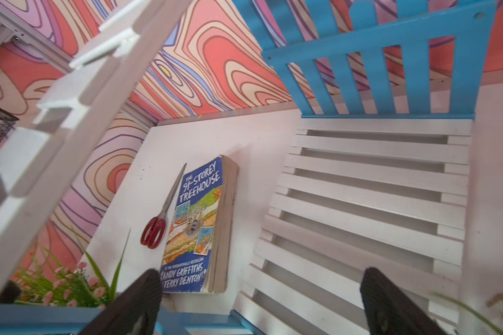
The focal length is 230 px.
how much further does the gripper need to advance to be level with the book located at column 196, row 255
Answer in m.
0.18 meters
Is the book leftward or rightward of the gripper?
Left
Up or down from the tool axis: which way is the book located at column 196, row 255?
Down
